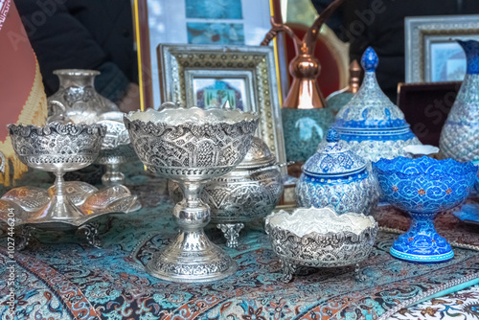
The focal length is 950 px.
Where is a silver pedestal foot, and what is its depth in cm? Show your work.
Position in the image: (192, 245)
Opposite edges: (192, 182), (192, 282)
Apparent size = 282 - 182 = 100 px
Real size: about 14.0 cm
Depth = focal length * real size / apparent size = 950 * 14.0 / 100 = 133.0 cm
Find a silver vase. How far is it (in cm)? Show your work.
Position in the image: (77, 98)
Opposite edges: (49, 97), (115, 104)
Apparent size = sqrt((115 - 49)^2 + (104 - 97)^2) = 66 px
Real size: about 11.9 cm
Depth = focal length * real size / apparent size = 950 * 11.9 / 66 = 171.3 cm
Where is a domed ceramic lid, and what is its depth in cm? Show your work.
Position in the image: (370, 102)
Opposite edges: (369, 47), (371, 127)
Apparent size = sqrt((371 - 369)^2 + (127 - 47)^2) = 80 px
Real size: about 13.6 cm
Depth = focal length * real size / apparent size = 950 * 13.6 / 80 = 161.5 cm
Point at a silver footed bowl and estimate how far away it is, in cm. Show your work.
Position in the image: (192, 168)
Opposite edges: (190, 108), (192, 281)
Apparent size = sqrt((192 - 190)^2 + (281 - 108)^2) = 173 px
Real size: about 23.9 cm
Depth = focal length * real size / apparent size = 950 * 23.9 / 173 = 131.2 cm
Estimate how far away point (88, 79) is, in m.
1.707
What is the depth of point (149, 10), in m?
1.881
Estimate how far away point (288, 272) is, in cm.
130.1
